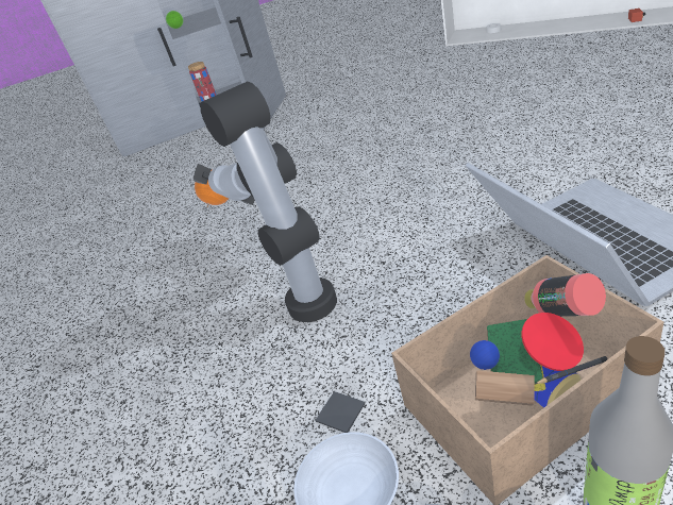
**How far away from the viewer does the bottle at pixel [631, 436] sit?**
0.486 m from the camera.

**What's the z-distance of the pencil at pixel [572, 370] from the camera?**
The depth is 0.697 m.

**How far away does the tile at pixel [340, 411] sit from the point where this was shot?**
Depth: 0.838 m.

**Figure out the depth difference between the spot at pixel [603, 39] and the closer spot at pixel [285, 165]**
0.809 m behind.

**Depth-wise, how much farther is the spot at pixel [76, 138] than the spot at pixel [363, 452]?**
Depth difference is 1.373 m.

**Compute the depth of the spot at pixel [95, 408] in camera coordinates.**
It's about 0.974 m away.

